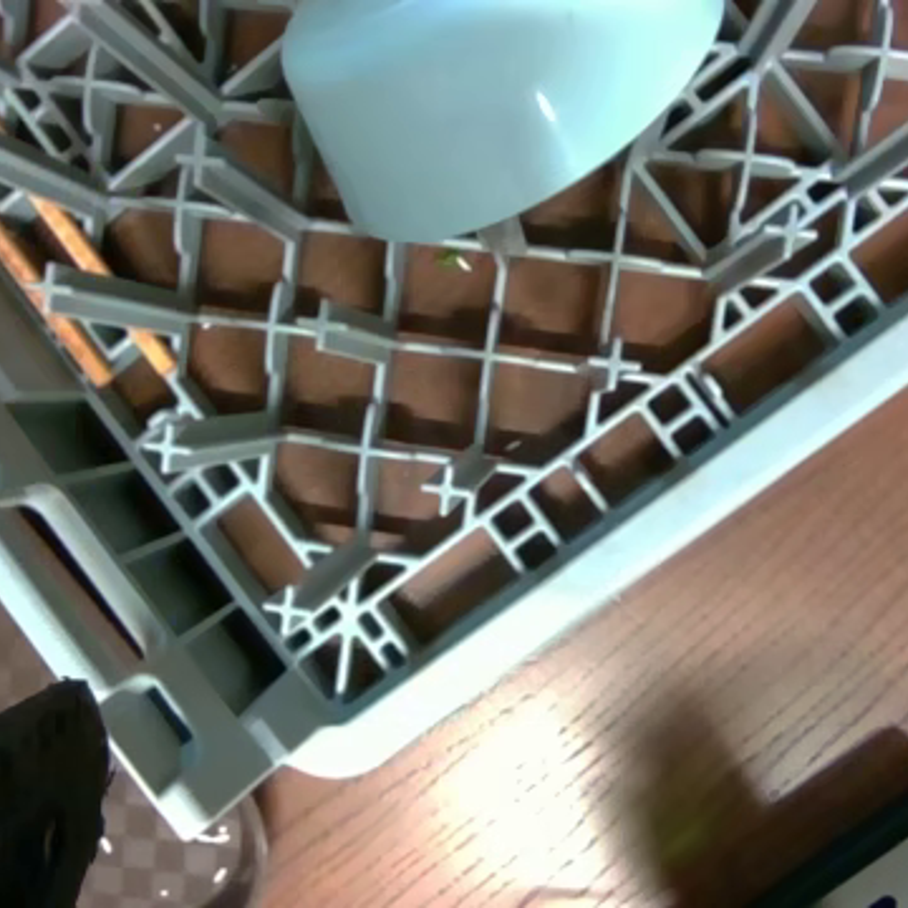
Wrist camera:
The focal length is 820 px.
how much do i slide the jaws over and up or down so they're lined up on the chopsticks seen at [74, 240]
1. right 15.0cm, then up 1.9cm
2. left 15.0cm, then up 1.9cm
2.
What distance along the pointing axis separates the jaws from the chopsticks seen at [74, 240]?
1. 22.1cm
2. 7.3cm
3. 4.2cm
4. 12.7cm
1.
Tell me the distance from the camera to the grey dishwasher rack seen at [71, 455].
1. 12.9cm
2. 27.0cm
2.
Relative to the TCP, is the grey dishwasher rack seen at [71, 455] off to the right?
1. Yes
2. No
2.
